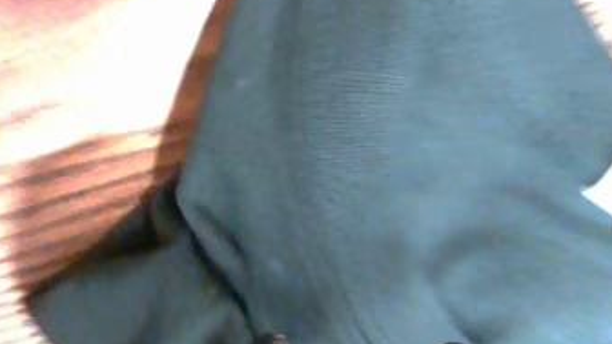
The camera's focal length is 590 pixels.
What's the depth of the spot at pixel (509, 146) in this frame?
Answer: around 6.7 inches
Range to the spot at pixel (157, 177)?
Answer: around 6.4 inches
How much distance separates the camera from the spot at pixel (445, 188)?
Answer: around 6.6 inches
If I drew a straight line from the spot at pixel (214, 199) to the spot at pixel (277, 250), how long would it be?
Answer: around 0.9 inches
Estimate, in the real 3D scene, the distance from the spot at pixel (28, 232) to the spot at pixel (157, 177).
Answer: around 1.4 inches
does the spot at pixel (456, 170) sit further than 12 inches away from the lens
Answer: nope
